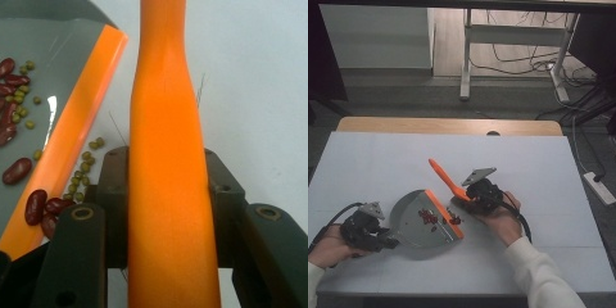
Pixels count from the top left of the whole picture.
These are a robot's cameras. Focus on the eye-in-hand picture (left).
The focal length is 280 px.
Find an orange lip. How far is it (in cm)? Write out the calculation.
Location: (75, 122)
Edges: (50, 137), (79, 151)
Size in the image = √((79 - 50)² + (151 - 137)²) = 32 px
True size ≈ 1.7 cm
Distance = focal length · true size / size in the image = 280 · 1.7 / 32 = 14.9 cm
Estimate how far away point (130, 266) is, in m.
0.071
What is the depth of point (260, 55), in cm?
18.6
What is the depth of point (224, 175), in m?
0.085
